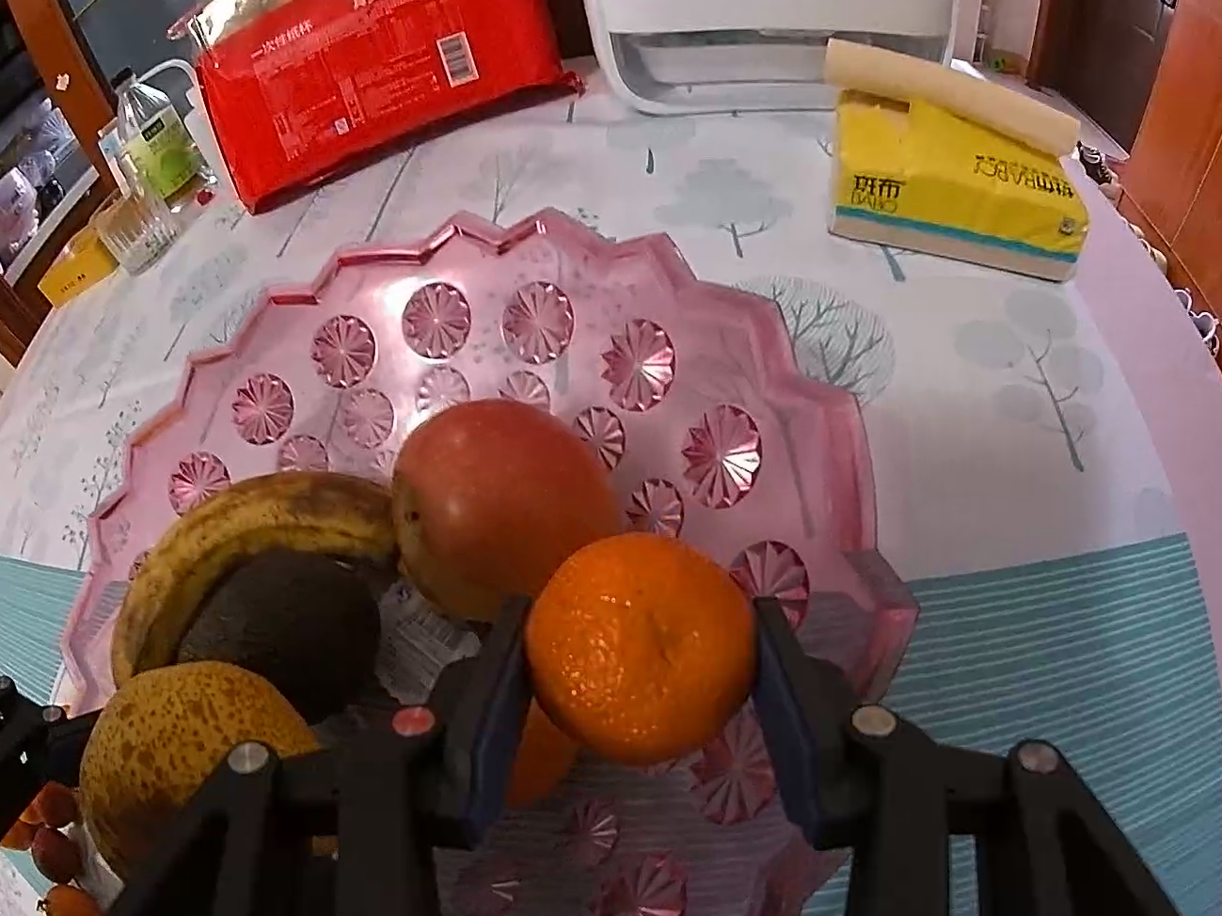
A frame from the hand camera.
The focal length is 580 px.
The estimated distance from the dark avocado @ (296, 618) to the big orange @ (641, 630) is 11.2 centimetres.
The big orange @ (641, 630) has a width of 4.1 centimetres.
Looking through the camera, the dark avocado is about 14.1 centimetres away.
